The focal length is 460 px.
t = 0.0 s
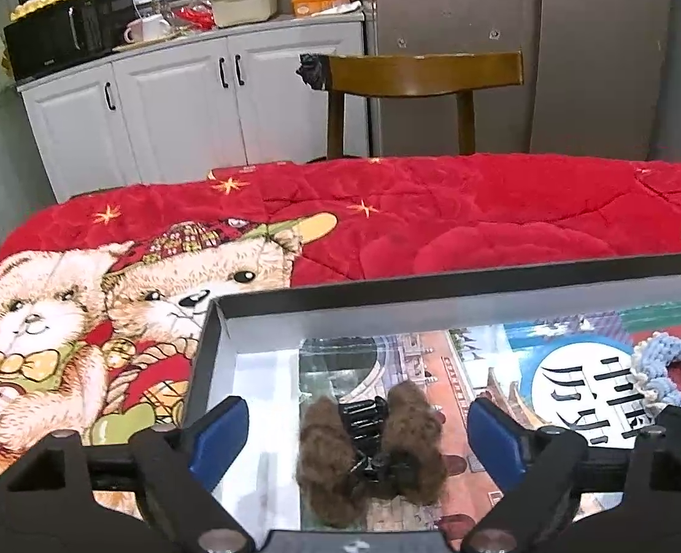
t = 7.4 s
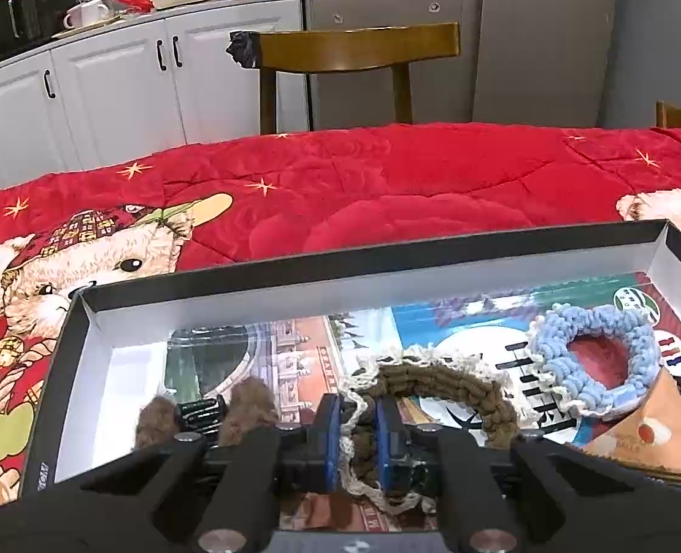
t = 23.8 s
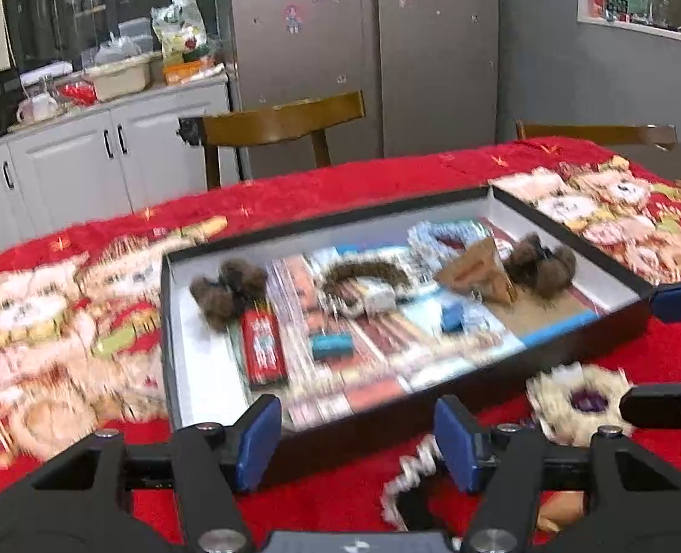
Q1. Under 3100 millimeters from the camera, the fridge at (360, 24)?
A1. yes

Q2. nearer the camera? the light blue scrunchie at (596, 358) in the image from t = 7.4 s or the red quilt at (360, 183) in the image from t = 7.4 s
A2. the light blue scrunchie

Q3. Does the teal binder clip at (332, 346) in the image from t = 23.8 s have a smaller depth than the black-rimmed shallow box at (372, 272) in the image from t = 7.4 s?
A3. no

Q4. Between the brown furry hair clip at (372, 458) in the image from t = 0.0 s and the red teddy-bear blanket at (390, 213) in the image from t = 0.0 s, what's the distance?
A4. 229 millimeters

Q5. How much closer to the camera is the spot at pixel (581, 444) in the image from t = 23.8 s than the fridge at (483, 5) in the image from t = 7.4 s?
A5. 833 millimeters

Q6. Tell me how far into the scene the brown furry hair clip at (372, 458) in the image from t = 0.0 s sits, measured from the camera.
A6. 145 millimeters

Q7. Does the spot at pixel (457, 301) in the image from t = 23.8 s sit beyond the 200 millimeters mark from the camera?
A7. yes

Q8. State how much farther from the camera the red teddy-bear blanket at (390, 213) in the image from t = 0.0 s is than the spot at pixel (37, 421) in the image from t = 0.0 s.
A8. 136 millimeters

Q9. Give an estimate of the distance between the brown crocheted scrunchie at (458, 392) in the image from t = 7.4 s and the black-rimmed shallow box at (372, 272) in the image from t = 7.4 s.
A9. 68 millimeters

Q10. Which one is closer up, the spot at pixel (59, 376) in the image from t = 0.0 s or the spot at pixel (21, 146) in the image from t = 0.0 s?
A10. the spot at pixel (59, 376) in the image from t = 0.0 s

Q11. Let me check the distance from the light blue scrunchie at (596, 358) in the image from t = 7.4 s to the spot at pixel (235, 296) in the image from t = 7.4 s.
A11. 170 millimeters

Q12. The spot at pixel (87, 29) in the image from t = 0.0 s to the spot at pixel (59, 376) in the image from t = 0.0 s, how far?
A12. 1594 millimeters

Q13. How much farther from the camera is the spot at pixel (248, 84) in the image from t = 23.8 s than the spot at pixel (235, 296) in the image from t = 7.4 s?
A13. 1082 millimeters

